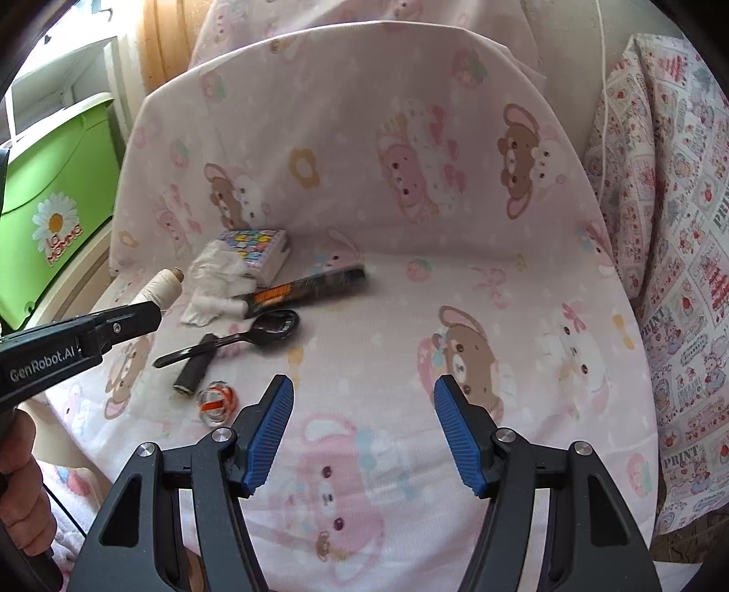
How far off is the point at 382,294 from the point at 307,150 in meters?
0.125

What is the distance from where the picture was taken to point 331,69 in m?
0.137

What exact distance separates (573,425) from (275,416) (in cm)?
16.7

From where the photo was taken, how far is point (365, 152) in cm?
17.9

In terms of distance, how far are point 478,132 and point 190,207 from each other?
281 mm

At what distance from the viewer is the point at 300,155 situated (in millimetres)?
188

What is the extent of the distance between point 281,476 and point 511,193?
25.7 centimetres

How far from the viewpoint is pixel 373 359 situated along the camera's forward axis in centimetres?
17.4

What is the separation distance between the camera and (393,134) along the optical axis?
166mm

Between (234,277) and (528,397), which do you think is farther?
(234,277)

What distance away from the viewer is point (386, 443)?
136mm

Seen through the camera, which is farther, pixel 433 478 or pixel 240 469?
pixel 433 478

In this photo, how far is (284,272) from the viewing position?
0.237 meters

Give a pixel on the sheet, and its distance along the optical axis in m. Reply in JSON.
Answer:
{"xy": [456, 283], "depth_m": 0.213}

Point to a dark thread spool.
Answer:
(194, 369)

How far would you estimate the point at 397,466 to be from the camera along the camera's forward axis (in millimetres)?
127

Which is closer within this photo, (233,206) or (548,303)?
(548,303)

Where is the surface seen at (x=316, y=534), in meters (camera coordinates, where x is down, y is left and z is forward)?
(0.112, 0.024, 0.103)

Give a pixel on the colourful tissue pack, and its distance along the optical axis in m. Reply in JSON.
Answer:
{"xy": [258, 253], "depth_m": 0.213}

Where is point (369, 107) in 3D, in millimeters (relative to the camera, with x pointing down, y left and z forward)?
(-135, -3, 154)
